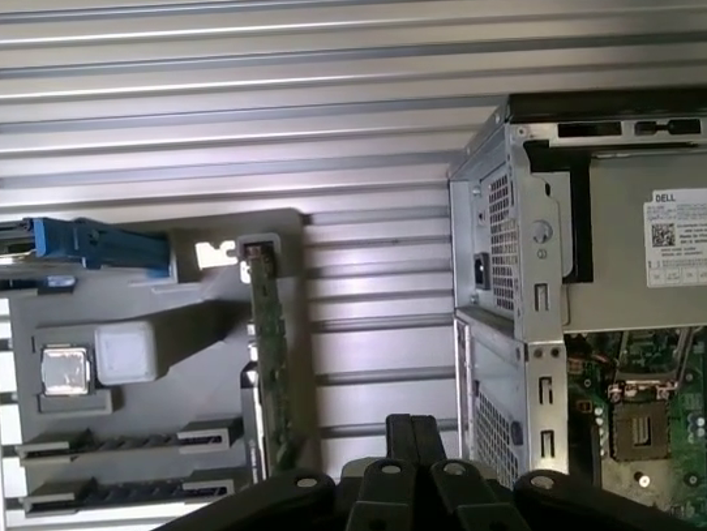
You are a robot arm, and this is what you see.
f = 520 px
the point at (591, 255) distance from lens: 207 millimeters
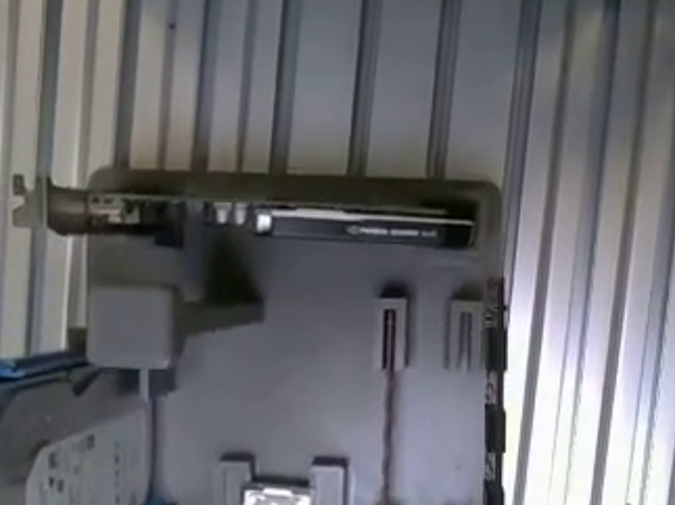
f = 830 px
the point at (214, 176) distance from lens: 423 millimeters
